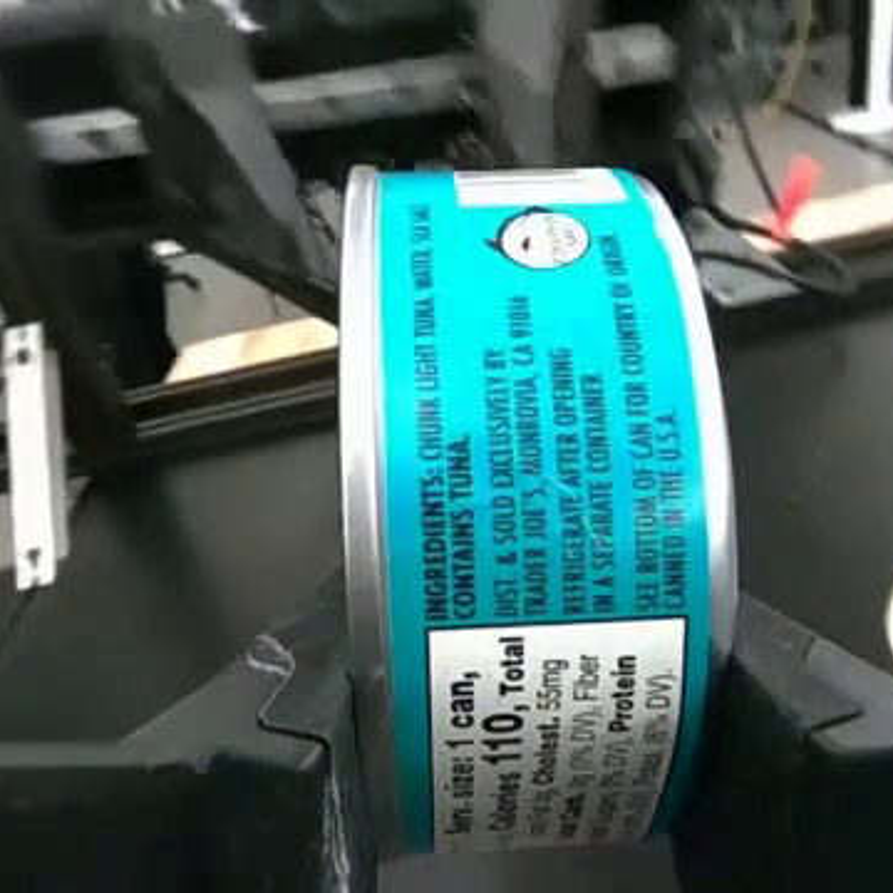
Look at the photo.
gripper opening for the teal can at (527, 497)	3.4 centimetres.
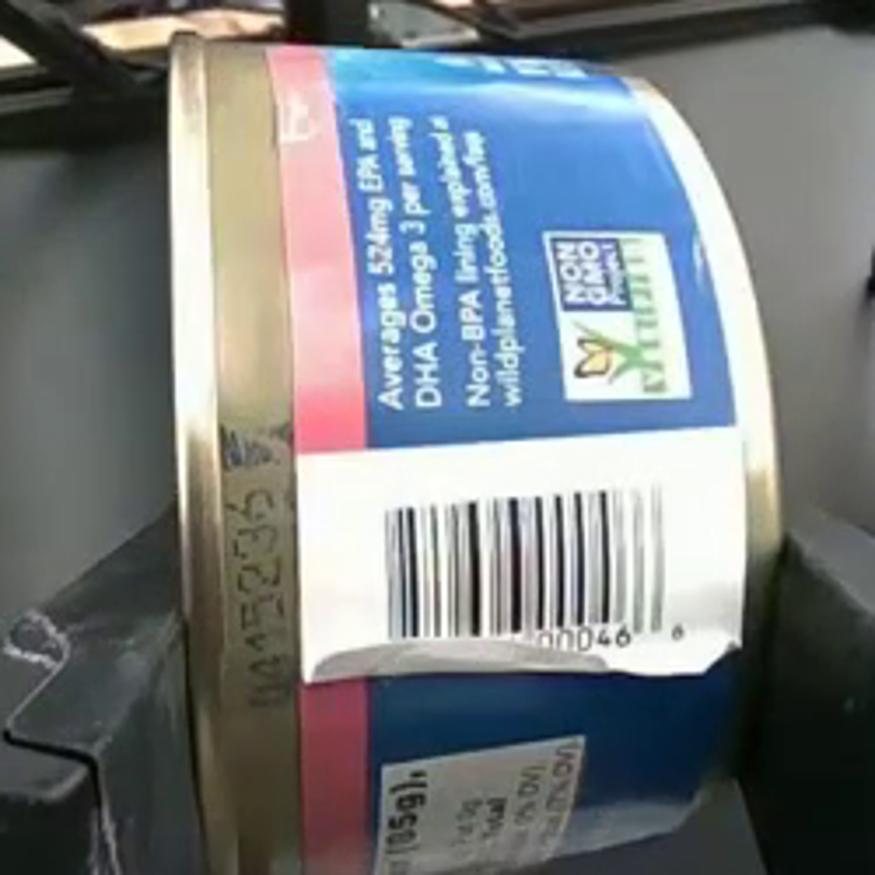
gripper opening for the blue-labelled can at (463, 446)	4.4 centimetres.
